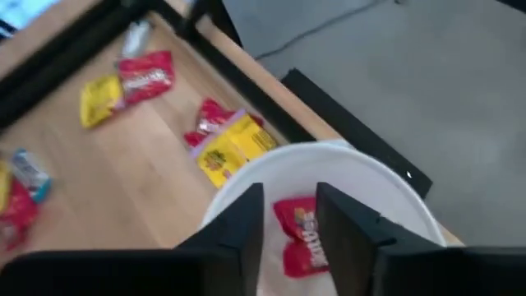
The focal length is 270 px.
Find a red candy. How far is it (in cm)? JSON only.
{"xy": [306, 263], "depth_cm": 23.3}
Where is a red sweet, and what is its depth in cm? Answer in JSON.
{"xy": [146, 74], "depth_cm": 36.0}
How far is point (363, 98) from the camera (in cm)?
121.3
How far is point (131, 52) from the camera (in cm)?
38.4
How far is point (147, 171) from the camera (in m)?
0.326
